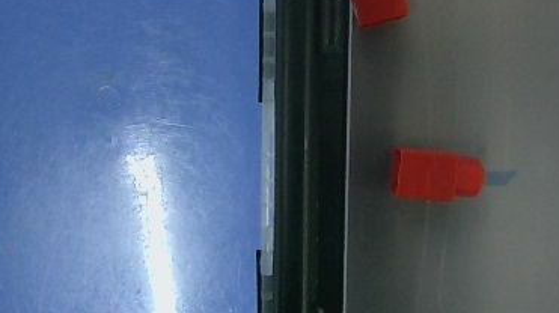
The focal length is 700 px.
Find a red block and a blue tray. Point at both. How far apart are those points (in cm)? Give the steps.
Red block: pixel (431, 175), depth ≈ 44.6 cm
Blue tray: pixel (70, 15), depth ≈ 46.3 cm
Gap in the image plane ≈ 26.0 cm
Depth gap = 46.3 − 44.6 = 1.7 cm
Distance = √(gap in the image plane² + depth gap²) = √(26.0² + 1.7²) = 26.1 cm
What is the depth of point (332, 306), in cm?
32.1
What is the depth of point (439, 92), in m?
0.476
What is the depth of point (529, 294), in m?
0.492
